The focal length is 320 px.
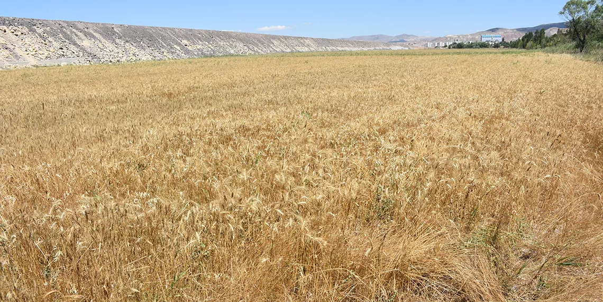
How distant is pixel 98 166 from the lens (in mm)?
3891

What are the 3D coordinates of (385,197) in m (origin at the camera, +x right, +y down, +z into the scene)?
(0.74, 0.41, 2.81)

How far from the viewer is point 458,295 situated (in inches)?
80.4

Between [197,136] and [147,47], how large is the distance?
81949mm

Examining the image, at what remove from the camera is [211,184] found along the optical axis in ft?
10.5

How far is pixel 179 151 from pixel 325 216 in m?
2.43

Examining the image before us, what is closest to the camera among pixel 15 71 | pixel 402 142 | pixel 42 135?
pixel 402 142

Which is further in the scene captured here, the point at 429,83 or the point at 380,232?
the point at 429,83

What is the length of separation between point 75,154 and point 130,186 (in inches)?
67.5

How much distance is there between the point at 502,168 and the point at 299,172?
2.31 metres

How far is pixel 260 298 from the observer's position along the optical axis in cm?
187

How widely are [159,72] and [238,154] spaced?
2374 centimetres

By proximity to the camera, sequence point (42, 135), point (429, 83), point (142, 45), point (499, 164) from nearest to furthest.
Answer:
point (499, 164) → point (42, 135) → point (429, 83) → point (142, 45)

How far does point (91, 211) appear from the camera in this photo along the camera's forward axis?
2367mm

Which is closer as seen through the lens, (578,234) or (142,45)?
(578,234)

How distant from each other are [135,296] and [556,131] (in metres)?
6.01

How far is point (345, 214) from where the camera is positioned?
2.67 m

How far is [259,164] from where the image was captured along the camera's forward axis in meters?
3.59

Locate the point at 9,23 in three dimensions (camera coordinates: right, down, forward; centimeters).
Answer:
(-5096, -2222, 5544)

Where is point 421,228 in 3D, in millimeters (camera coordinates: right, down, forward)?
(960, 618, 2531)

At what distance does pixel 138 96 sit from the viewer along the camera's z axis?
39.9ft

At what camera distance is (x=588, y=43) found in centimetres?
5281

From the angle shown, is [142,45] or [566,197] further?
[142,45]
